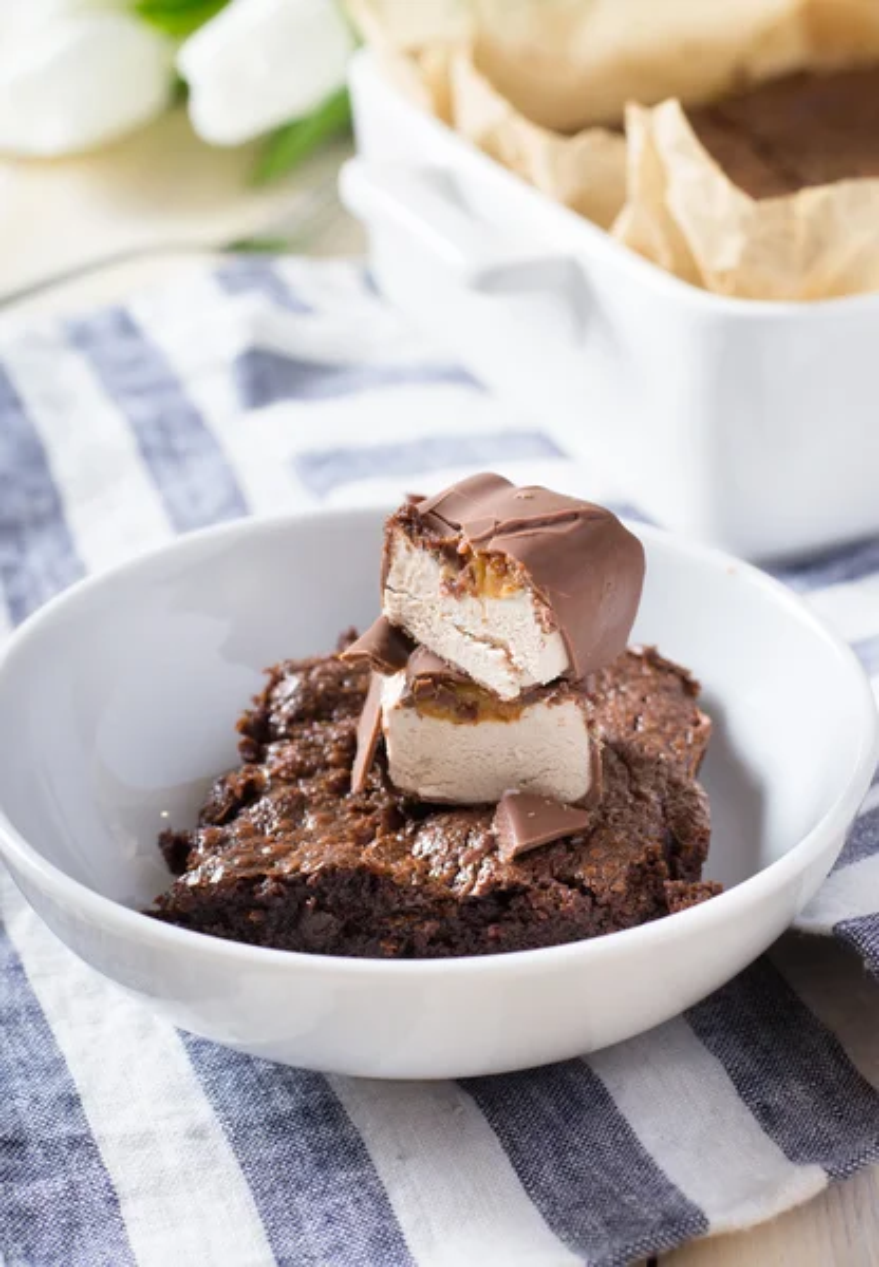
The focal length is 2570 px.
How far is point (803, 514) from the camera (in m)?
0.48
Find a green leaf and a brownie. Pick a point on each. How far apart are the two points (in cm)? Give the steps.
Green leaf: pixel (303, 138), depth ≈ 66.3 cm
Brownie: pixel (438, 854), depth ≈ 36.5 cm
Offset in the image plane ≈ 16.3 cm
Depth offset = 66.3 − 36.5 = 29.8 cm
Total distance = √(offset in the image plane² + depth offset²) = √(16.3² + 29.8²) = 34.0 cm
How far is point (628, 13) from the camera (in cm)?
56.4
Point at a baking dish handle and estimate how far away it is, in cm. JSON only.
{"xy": [453, 231], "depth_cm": 50.3}
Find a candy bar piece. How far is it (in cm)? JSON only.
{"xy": [512, 581], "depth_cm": 35.8}
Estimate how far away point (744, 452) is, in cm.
47.6
